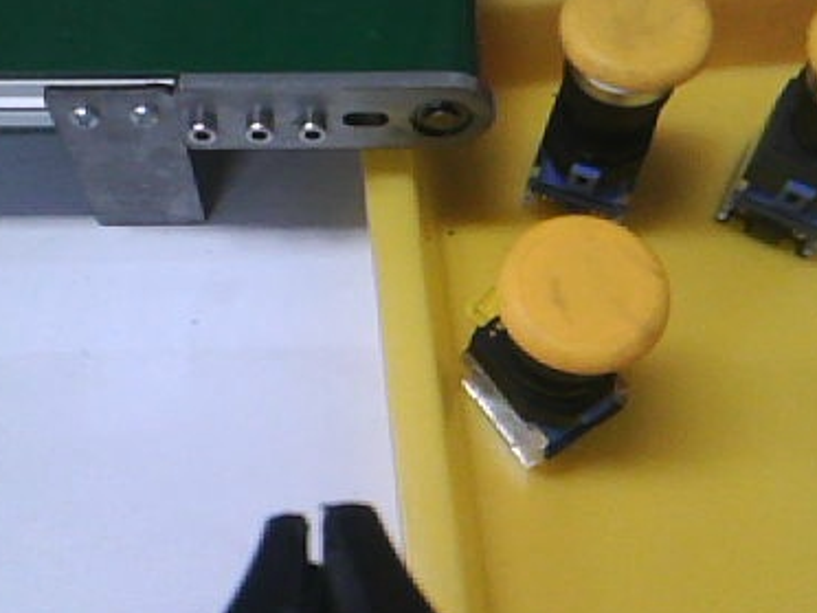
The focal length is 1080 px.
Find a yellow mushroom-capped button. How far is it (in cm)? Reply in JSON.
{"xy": [585, 291], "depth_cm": 23.7}
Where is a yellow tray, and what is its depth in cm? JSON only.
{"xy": [750, 598], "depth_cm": 28.1}
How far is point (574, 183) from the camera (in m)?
0.310
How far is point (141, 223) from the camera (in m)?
0.334
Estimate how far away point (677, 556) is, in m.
0.287
